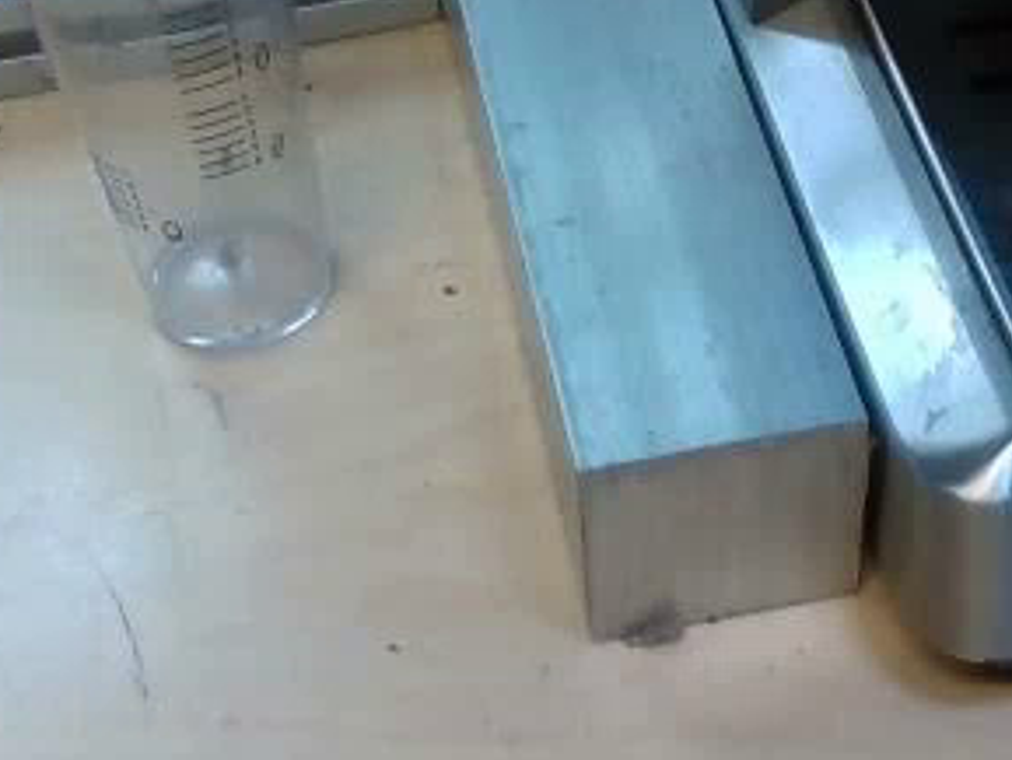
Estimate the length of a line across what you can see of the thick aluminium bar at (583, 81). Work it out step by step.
Physical size ≈ 5.1 cm
Edges: (481, 105), (731, 48)
Size in pixels = sqrt((731 - 481)^2 + (105 - 48)^2) = 256 px
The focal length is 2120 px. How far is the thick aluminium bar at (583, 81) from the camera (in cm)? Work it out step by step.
Distance = focal length * physical size / size in pixels = 2120 * 5.1 / 256 = 42.2 cm
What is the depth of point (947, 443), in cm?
35.2
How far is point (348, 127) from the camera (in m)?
0.493
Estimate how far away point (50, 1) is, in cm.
37.6
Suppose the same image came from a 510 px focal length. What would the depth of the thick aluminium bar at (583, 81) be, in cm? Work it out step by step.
Distance = focal length * physical size / size in pixels = 510 * 5.1 / 256 = 10.2 cm
